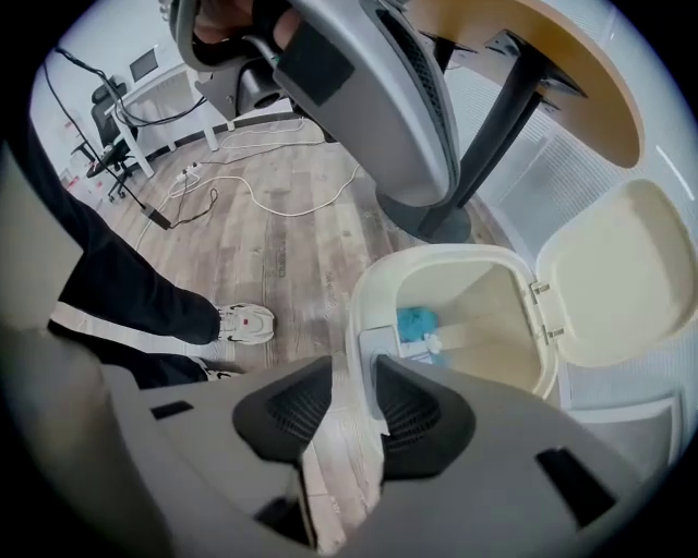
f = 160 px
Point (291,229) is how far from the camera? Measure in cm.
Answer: Looks like 62.5 cm.
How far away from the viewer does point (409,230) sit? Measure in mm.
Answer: Close to 683 mm.
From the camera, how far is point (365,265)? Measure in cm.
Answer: Around 59.7 cm.
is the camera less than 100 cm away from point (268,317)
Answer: yes
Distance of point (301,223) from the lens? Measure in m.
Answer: I'd estimate 0.641 m.
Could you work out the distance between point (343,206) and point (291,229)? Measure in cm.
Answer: approx 25.0 cm
